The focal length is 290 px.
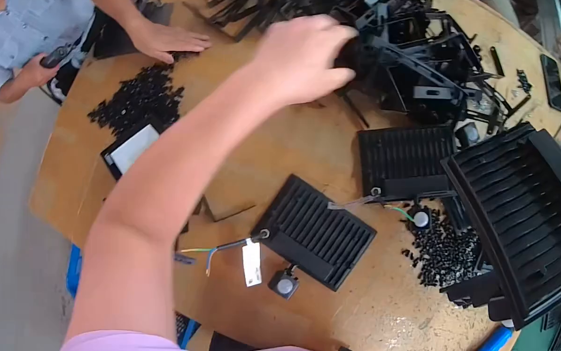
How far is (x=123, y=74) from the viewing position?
540 mm

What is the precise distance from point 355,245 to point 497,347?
442 millimetres

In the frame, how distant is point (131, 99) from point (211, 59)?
0.182 metres

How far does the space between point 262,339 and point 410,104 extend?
0.532 m

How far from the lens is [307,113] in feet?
1.684

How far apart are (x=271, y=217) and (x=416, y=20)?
0.463 metres

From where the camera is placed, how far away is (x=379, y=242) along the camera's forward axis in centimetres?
49.0

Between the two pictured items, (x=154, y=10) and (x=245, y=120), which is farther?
(x=154, y=10)

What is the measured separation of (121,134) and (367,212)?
0.506 m

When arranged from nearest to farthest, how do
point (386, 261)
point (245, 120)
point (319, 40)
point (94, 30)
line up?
point (245, 120) → point (319, 40) → point (386, 261) → point (94, 30)

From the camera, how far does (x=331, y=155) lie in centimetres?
51.0

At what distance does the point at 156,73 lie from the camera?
0.532 meters

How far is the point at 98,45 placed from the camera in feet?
1.724

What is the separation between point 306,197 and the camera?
484 mm

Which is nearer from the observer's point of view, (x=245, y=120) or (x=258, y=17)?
(x=245, y=120)

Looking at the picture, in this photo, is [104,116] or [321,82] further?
[104,116]

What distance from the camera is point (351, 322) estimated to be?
0.483m

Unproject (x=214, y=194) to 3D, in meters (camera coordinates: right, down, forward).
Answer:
(-0.117, 0.034, 0.510)

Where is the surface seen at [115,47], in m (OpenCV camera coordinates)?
(-0.364, -0.288, 0.523)

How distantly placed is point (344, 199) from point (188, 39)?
43.2cm

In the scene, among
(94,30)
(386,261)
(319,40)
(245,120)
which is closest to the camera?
(245,120)

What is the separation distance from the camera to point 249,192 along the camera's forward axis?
19.97 inches

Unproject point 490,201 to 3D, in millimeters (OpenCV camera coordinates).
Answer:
(184, 22, 204)
